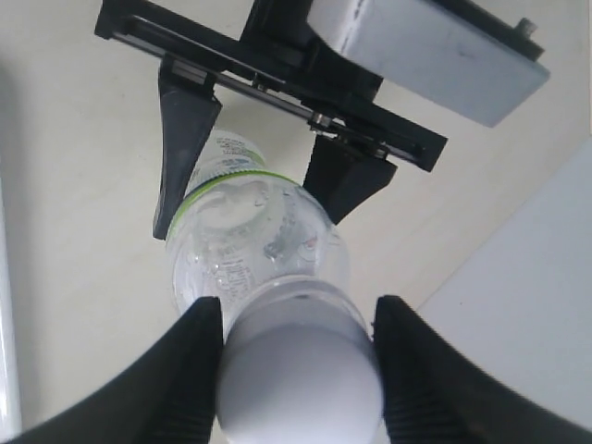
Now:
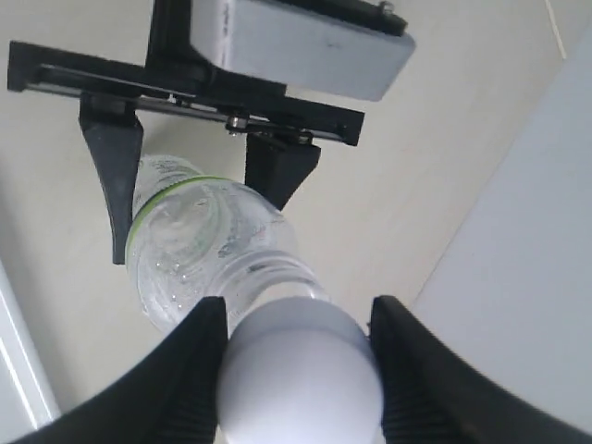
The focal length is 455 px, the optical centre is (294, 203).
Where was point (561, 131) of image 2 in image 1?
[577, 208]
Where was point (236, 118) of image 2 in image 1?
[321, 115]
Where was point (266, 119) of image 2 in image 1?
[343, 123]
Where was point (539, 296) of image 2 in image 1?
[524, 364]
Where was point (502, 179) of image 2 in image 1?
[509, 239]
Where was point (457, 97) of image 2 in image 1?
[489, 148]
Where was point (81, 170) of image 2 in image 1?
[115, 120]
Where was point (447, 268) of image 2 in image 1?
[435, 312]
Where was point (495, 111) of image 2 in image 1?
[519, 171]
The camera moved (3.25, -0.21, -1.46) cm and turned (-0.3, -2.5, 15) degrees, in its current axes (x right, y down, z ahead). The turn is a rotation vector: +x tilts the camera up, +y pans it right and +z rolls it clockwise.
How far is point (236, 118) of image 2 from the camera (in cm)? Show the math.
Same point in image 1: (321, 115)
Lens distortion: small
With the camera's turn undone = (321, 115) rotated by (0.3, 2.5, -15) degrees = (317, 106)
Disparity in x = 317 - 236 = 81 px
Pixels from centre = 317 - 294 = 23 px
Depth = (focal length * move right - pixels from centre * move ahead) / disparity = (455 * 3.25 - 23 * (-1.46)) / 81 = (1478.75 - (-33.58)) / 81 = 1512.33 / 81 = 18.7 cm
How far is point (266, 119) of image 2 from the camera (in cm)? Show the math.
Same point in image 1: (343, 123)
Lens distortion: small
With the camera's turn undone = (343, 123) rotated by (0.3, 2.5, -15) degrees = (340, 108)
Disparity in x = 340 - 266 = 74 px
Pixels from centre = 340 - 294 = 46 px
Depth = (focal length * move right - pixels from centre * move ahead) / disparity = (455 * 3.25 - 46 * (-1.46)) / 74 = (1478.75 - (-67.16)) / 74 = 1545.91 / 74 = 20.9 cm
